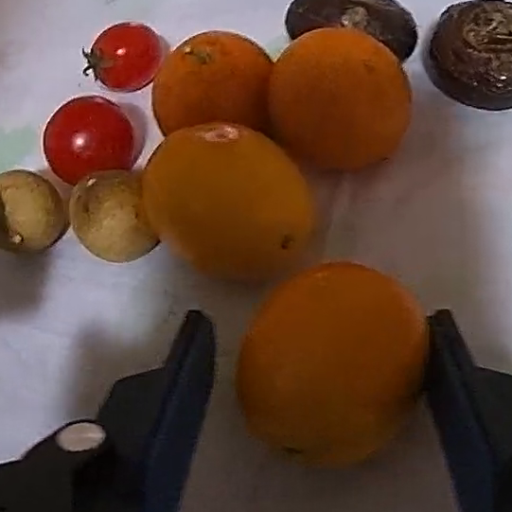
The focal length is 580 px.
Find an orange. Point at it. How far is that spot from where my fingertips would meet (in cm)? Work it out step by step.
Where the fingertips would meet: at (319, 342), depth ~ 12.9 cm
Orange: at (332, 348), depth ~ 10.2 cm
Forward = object depth - fingertip depth = 10.2 - 12.9 = -2.7 cm
Right of the fingertips ~ 0.2 cm
Down from the fingertips ~ -0.7 cm
Total distance = sqrt(forward**2 + right**2 + down**2) = sqrt((-2.7)**2 + 0.2**2 + (-0.7)**2) = 2.8 cm
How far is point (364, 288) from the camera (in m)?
0.11
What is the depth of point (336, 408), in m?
0.10
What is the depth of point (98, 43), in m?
0.20
